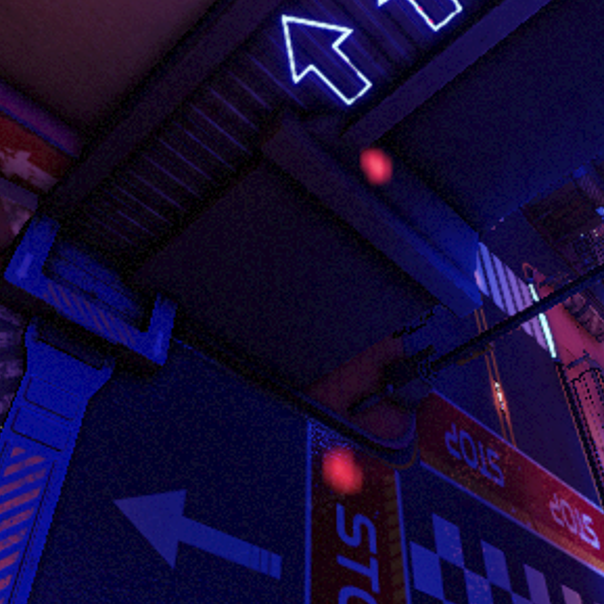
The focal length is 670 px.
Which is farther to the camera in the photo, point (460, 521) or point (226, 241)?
point (460, 521)

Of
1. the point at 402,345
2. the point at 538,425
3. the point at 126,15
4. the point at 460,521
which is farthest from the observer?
the point at 538,425

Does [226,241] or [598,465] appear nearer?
[226,241]

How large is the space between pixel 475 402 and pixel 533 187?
10.1 m

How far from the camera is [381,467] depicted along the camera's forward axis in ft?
44.8

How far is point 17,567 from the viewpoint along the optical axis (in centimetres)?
759

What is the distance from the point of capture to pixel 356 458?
43.2 ft

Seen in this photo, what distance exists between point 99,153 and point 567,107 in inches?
252

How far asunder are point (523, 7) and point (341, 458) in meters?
8.50

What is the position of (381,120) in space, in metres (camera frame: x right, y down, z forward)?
(1.09, -2.41, 8.77)

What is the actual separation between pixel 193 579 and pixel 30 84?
276 inches

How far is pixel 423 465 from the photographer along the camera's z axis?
14.9 meters

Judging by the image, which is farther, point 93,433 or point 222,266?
point 222,266

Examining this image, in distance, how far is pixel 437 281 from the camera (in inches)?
402

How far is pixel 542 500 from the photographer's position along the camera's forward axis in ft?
61.0

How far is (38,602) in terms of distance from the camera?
762cm

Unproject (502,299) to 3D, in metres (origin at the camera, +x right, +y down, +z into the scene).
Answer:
(7.94, -0.08, 25.49)

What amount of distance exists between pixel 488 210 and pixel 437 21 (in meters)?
3.12

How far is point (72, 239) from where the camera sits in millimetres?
10493

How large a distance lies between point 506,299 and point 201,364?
17.5 meters

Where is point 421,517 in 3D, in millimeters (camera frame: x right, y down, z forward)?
(2539, 4476, 13755)

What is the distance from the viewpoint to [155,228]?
10.4 metres

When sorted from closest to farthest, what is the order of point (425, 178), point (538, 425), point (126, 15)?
point (126, 15) → point (425, 178) → point (538, 425)
